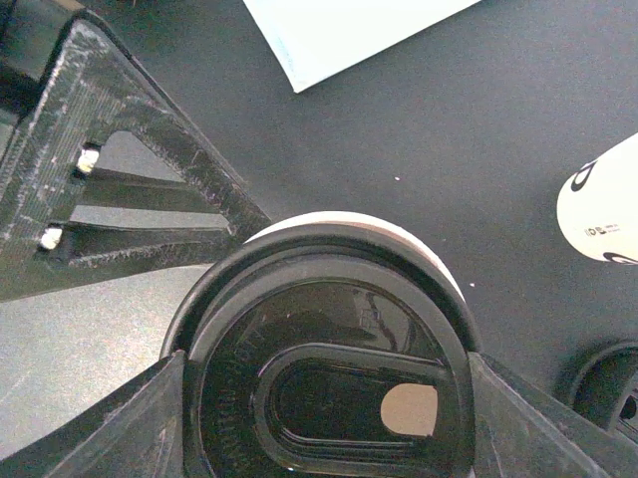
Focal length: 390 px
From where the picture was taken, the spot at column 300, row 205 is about 9 inches away.
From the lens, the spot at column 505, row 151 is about 10 inches away.
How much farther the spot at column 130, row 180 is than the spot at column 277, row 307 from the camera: 2 inches.
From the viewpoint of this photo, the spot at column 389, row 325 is 4 inches away.
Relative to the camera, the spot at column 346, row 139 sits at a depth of 10 inches.
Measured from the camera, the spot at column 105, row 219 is 9 inches away.
